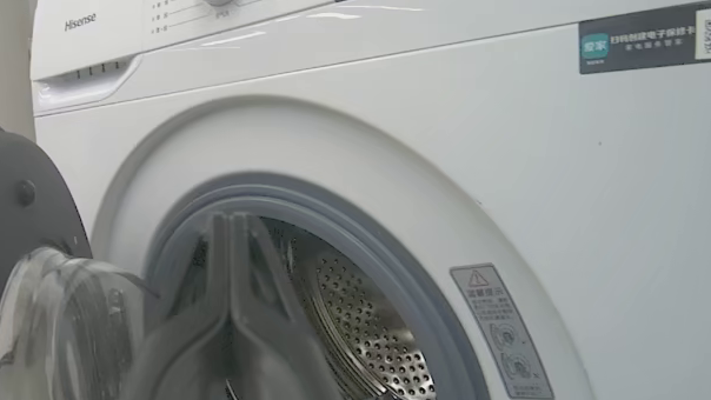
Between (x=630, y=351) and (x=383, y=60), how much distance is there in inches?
7.35

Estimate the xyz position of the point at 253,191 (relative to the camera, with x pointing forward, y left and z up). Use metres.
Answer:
(0.420, 0.075, 0.006)

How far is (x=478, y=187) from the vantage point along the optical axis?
0.33 metres

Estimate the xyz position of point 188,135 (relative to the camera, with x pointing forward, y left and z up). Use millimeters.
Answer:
(441, 132, 50)

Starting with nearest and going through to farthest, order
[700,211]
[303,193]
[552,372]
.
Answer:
[700,211], [552,372], [303,193]

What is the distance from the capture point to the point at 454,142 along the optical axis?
32.9 cm

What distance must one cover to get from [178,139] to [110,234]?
0.13 metres

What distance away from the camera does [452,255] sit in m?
0.36

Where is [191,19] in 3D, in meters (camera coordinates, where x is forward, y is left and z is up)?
(0.420, 0.125, 0.140)

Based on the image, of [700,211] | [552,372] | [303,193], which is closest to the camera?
[700,211]

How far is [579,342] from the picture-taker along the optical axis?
321 mm

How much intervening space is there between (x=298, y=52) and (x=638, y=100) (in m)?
0.19

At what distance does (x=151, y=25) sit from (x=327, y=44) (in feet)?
0.58

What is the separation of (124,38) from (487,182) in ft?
1.07

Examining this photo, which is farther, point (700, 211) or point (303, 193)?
point (303, 193)

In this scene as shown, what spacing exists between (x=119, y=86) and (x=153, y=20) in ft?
0.22

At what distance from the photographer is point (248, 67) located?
1.292 ft

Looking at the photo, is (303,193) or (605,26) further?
(303,193)

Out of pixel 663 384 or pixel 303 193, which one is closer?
pixel 663 384

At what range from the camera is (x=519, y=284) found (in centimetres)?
34.0

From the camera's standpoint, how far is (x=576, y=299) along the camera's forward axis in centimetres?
31.7

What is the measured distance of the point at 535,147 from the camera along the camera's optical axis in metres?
0.31

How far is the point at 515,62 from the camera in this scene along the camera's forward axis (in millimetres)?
310
